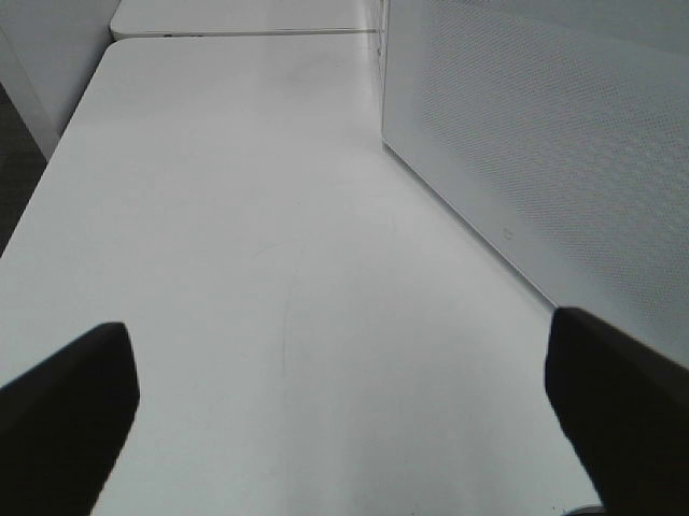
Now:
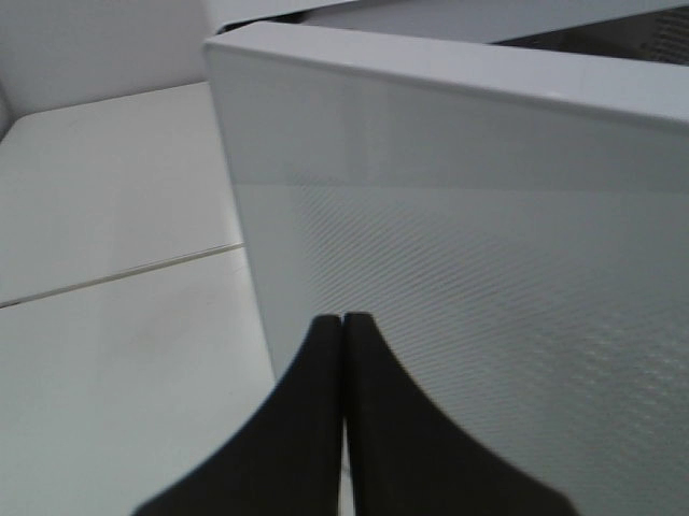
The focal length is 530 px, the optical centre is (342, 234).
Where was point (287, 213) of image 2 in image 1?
out of view
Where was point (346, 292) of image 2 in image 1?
[444, 44]
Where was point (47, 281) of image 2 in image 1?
[223, 25]
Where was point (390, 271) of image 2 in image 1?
[473, 29]
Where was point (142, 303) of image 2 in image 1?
[290, 56]
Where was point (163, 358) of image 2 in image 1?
[303, 94]
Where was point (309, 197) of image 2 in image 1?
out of view
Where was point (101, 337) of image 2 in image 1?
[262, 71]
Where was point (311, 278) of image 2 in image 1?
[426, 34]
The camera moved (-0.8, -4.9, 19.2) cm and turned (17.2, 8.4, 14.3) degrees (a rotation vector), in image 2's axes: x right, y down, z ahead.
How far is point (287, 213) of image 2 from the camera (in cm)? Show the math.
Same point in image 1: out of view, so can't triangulate
Depth by eye ≈ 22.9 cm
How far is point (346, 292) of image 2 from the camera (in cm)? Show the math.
Same point in image 1: (444, 44)
Lens distortion: small
With the camera's turn undone = (444, 44) rotated by (-17.2, -8.4, -14.3) degrees = (334, 202)
Shift in y = 202 − 292 = -90 px
Pixels from centre = 202 − 234 = -32 px
Depth = (focal length × move down − pixels from centre × move ahead) / shift = (530 × (-4.9) − (-32) × 19.2) / (-90) = (-2597 − (-614.4)) / (-90) = -1982.6 / (-90) = 22.0 cm
